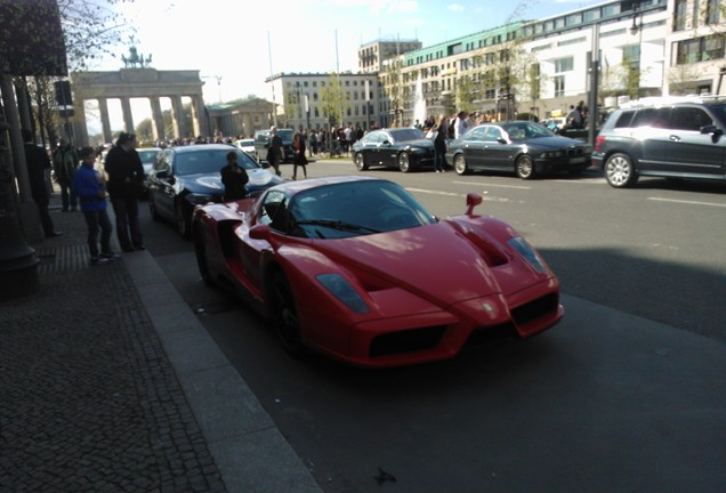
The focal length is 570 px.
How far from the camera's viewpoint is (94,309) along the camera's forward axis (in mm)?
6051

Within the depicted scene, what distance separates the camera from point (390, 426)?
3.36 metres

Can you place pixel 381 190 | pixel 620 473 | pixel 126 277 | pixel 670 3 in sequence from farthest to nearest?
1. pixel 670 3
2. pixel 126 277
3. pixel 381 190
4. pixel 620 473

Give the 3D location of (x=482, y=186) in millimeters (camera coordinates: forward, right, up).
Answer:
(15195, 3167, 1591)

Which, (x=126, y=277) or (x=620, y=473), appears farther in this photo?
(x=126, y=277)

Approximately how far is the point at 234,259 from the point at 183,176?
18.2 feet

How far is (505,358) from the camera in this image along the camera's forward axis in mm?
4125

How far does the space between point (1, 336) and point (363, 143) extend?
19.4m

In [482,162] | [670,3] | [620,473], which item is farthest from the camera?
[670,3]

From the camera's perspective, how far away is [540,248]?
7520 mm

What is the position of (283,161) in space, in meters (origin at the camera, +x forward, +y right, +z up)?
(33.50, -4.64, 4.98)

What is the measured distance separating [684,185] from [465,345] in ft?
38.4

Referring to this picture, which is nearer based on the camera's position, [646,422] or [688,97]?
[646,422]

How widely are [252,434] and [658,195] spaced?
35.3 ft

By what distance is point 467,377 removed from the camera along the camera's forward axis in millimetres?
3889

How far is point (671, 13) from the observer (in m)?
61.6

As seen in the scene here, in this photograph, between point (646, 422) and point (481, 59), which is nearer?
point (646, 422)

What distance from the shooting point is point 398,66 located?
4984 cm

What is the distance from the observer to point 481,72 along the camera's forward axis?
4872 centimetres

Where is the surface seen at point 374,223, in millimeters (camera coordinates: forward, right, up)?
(4707, 99, 192)

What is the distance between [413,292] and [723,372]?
2.06 m

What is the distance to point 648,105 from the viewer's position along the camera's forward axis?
12.5m

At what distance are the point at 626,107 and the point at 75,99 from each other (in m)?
41.3
